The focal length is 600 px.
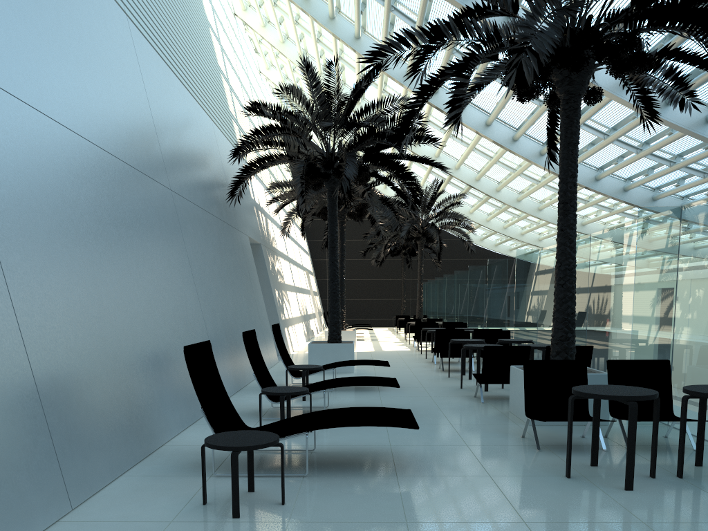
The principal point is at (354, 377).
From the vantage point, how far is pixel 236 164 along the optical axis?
15971 mm

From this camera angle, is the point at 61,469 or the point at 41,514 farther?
the point at 61,469

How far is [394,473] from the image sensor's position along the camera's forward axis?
538 centimetres

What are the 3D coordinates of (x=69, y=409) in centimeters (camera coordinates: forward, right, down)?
(472, -223, 25)

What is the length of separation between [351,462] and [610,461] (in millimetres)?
2490

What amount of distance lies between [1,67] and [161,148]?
14.0ft

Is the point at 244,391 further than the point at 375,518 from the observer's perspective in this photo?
Yes

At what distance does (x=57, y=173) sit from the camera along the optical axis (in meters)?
5.42

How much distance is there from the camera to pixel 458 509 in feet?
14.6

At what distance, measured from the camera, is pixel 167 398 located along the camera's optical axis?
6934 mm

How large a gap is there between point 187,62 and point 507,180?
14.1 m

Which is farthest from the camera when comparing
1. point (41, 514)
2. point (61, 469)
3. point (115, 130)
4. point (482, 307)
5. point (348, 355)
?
point (482, 307)

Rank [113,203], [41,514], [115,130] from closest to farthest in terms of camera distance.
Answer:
[41,514], [113,203], [115,130]

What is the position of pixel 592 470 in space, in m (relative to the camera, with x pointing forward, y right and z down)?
(5.48, 2.17, 0.84)

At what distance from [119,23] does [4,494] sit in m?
7.35

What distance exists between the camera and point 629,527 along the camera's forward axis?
4096 millimetres

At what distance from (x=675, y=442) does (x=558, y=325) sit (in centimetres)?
206

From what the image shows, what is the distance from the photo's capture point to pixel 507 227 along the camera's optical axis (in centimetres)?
3037

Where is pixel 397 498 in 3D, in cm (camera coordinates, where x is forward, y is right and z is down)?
(472, 34, 94)

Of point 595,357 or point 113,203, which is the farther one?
point 595,357

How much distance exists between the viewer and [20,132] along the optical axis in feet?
16.1

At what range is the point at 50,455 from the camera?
170 inches

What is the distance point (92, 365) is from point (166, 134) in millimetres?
5687
